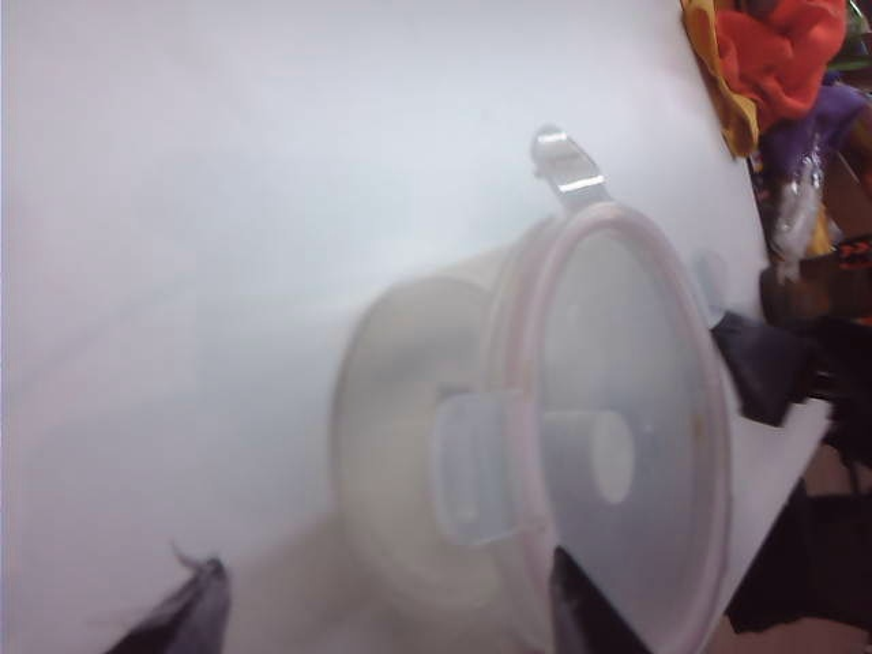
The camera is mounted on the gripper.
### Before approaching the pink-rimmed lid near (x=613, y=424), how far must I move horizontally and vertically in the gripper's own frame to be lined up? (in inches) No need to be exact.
3 inches right / 2 inches down

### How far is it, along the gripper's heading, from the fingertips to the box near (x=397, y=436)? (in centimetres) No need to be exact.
12 centimetres

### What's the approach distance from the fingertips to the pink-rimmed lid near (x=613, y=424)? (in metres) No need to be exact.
0.11 metres

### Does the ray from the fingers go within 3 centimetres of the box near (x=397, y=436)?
no

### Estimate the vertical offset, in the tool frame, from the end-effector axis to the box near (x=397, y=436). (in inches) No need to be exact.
3 inches down

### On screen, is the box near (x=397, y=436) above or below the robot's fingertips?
above

